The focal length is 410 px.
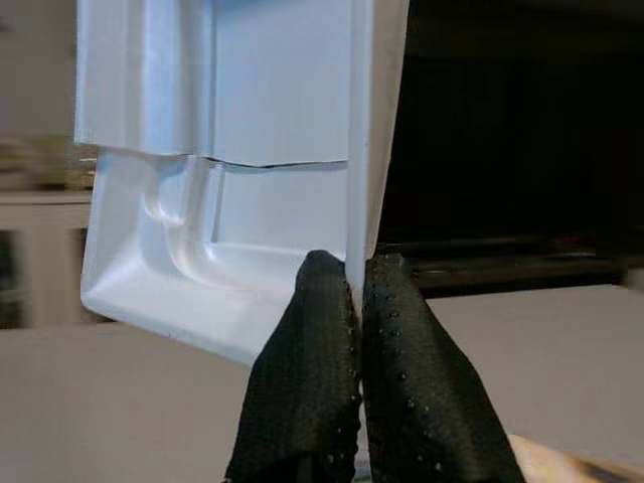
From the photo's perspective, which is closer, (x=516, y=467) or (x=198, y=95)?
(x=516, y=467)

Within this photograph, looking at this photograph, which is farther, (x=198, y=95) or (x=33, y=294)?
(x=33, y=294)

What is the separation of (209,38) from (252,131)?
1.63 inches

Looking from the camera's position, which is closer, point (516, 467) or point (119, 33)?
point (516, 467)

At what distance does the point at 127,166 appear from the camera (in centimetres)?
15.5

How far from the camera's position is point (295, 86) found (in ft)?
0.478

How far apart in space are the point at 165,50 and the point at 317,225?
89 millimetres

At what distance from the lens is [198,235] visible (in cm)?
16.3

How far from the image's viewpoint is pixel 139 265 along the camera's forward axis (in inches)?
6.23

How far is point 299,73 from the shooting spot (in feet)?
0.474

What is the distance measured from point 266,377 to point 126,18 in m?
0.145

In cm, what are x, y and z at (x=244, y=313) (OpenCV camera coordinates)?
(-2.7, 2.6, 13.6)

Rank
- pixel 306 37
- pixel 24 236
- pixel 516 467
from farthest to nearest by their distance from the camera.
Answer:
1. pixel 24 236
2. pixel 306 37
3. pixel 516 467

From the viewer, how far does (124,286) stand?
0.494 feet

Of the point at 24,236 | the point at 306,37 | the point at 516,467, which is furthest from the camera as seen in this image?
the point at 24,236

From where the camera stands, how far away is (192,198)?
0.530ft

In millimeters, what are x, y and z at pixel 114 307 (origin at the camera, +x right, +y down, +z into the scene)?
(-73, 25, 141)

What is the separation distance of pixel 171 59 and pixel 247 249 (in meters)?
0.078

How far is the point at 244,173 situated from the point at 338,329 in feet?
0.345

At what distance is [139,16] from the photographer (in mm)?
148

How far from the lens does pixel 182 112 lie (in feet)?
0.516

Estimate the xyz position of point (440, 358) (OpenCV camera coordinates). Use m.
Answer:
(0.017, 0.018, 0.061)

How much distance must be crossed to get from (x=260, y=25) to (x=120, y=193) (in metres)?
0.082
